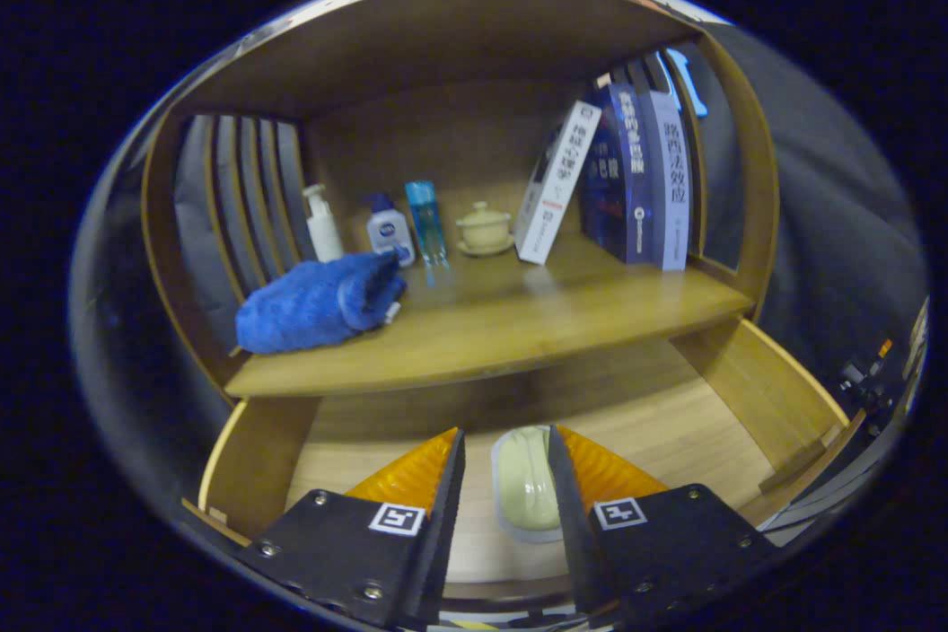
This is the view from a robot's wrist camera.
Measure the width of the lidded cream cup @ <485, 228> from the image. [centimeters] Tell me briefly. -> The span of the lidded cream cup @ <485, 228> from edge to edge is 7.1 cm.
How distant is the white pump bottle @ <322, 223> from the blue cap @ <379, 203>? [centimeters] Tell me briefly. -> distance from the blue cap @ <379, 203> to the white pump bottle @ <322, 223> is roughly 9.2 cm
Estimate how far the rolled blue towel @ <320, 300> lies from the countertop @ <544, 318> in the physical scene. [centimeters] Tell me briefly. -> The Euclidean distance from the countertop @ <544, 318> to the rolled blue towel @ <320, 300> measures 19.0 cm.
